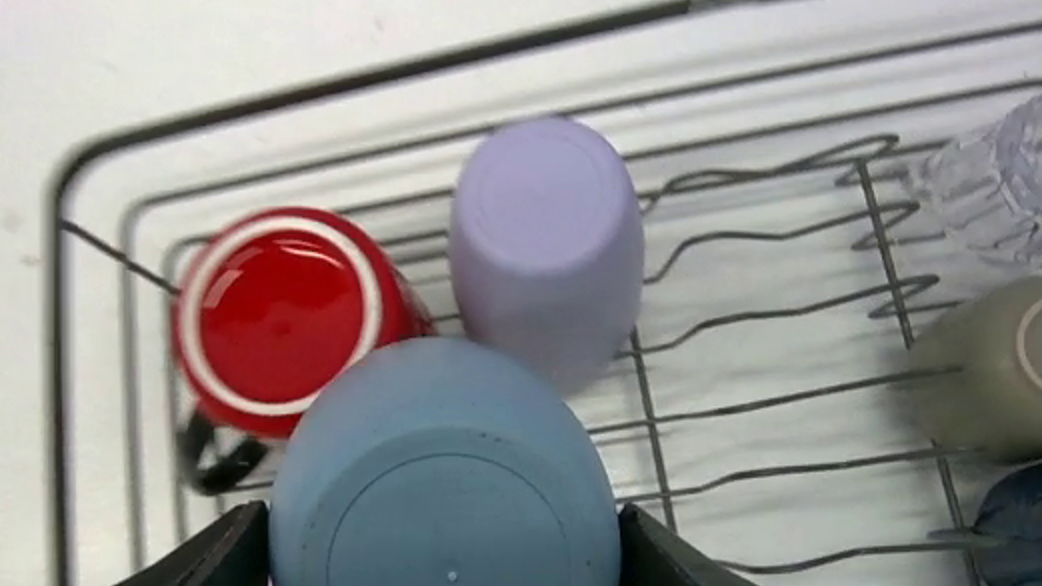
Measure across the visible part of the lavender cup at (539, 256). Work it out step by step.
Physical span ≈ 6.1 cm
Opposite edges: (451, 256), (643, 256)
Span in pixels = 643 - 451 = 192 px
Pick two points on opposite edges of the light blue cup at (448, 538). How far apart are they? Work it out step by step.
Physical span ≈ 5.5 cm
Opposite edges: (271, 538), (619, 538)
Span in pixels = 619 - 271 = 348 px
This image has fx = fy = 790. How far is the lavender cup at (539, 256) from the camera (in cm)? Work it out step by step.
Distance from the camera = focal length * physical span / span in pixels = 790 * 6.1 / 192 = 25.1 cm
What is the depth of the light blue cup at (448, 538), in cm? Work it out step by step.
Distance from the camera = focal length * physical span / span in pixels = 790 * 5.5 / 348 = 12.5 cm
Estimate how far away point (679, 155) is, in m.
0.371
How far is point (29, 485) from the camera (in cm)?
38.5
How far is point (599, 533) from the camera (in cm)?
12.1
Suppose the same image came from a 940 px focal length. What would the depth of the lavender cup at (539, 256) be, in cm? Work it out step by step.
Distance from the camera = focal length * physical span / span in pixels = 940 * 6.1 / 192 = 29.9 cm
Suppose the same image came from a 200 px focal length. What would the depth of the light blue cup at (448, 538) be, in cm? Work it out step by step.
Distance from the camera = focal length * physical span / span in pixels = 200 * 5.5 / 348 = 3.2 cm
